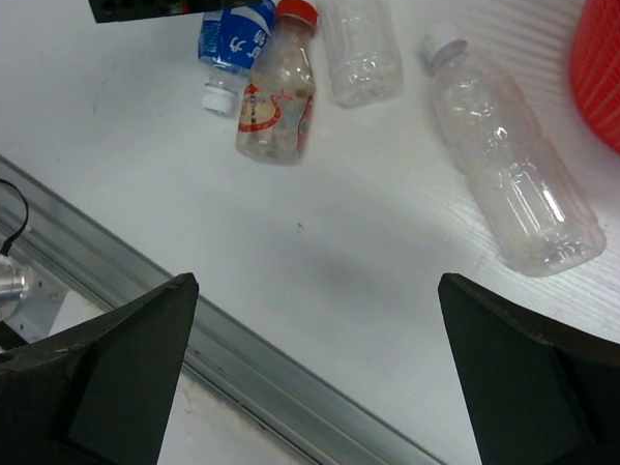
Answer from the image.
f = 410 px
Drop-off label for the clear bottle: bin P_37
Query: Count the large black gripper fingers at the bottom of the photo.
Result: There are two large black gripper fingers.
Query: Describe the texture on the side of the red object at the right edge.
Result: Fine raised ridges
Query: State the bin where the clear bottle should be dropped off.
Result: The clear bottle should go in bin P_37.
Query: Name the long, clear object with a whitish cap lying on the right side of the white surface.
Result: It is an empty plastic bottle.
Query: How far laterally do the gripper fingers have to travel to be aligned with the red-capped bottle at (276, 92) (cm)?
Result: Left 3.5 centimetres.
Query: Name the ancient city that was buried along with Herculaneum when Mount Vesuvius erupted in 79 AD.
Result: Pompeii
